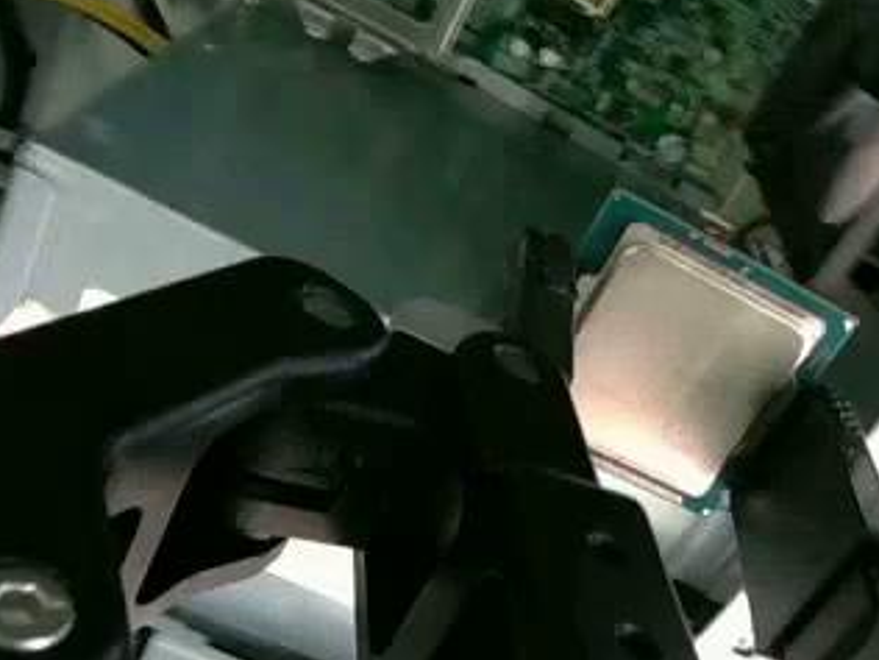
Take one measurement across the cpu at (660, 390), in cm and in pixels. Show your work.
Actual span ≈ 3.4 cm
Opposite edges: (620, 466), (734, 255)
Apparent span = sqrt((734 - 620)^2 + (466 - 255)^2) = 240 px
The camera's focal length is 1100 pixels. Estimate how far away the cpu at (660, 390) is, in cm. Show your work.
Distance from the camera = focal length * actual span / apparent span = 1100 * 3.4 / 240 = 15.6 cm
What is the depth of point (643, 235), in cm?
14.1
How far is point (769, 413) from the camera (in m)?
0.15
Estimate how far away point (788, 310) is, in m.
0.15
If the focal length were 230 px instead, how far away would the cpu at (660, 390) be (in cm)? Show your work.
Distance from the camera = focal length * actual span / apparent span = 230 * 3.4 / 240 = 3.3 cm
